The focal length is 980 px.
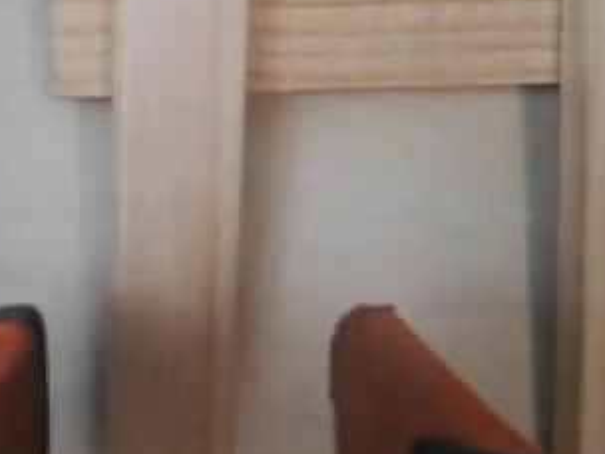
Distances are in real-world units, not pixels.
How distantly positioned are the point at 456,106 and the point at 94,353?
0.067 meters

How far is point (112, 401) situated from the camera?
130 mm

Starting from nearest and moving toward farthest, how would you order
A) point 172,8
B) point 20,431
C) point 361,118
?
point 20,431, point 172,8, point 361,118

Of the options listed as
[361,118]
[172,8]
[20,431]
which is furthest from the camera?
[361,118]

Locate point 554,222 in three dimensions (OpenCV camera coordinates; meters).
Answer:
(0.040, -0.001, 0.163)

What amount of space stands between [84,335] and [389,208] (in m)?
0.049

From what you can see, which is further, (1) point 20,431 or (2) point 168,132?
(2) point 168,132

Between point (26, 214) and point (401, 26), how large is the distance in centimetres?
6.3

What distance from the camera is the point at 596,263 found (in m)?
0.160

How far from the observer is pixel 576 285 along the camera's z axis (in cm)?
16.0

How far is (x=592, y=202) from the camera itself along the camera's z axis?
6.28 inches

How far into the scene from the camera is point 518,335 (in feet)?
0.529

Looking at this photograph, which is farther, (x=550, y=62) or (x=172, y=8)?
(x=550, y=62)

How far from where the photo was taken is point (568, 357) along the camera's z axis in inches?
6.37

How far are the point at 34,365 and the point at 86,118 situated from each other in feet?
0.131

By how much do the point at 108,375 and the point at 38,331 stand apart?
23 mm

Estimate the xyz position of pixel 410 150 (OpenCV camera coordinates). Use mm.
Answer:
(16, -12, 152)

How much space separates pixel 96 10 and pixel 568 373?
92 mm

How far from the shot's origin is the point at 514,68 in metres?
0.157

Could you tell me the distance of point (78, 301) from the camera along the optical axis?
0.133 m

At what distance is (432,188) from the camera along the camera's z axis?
15.4cm

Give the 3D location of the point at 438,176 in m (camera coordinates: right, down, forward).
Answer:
(0.021, -0.008, 0.155)
